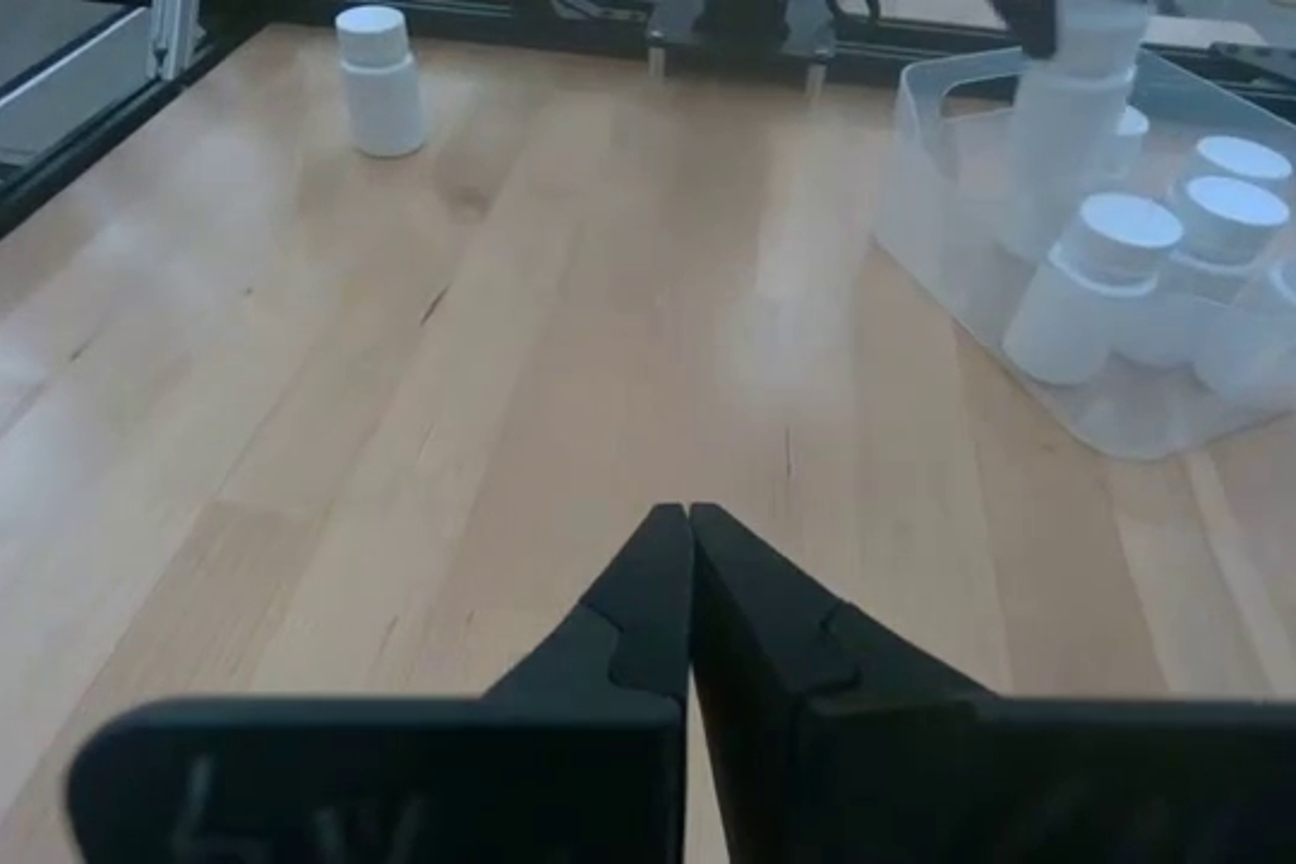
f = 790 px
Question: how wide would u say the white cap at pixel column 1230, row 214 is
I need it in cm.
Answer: 3.8

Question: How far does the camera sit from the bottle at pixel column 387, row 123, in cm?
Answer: 43.4

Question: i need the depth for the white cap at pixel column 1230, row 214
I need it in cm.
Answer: 29.7

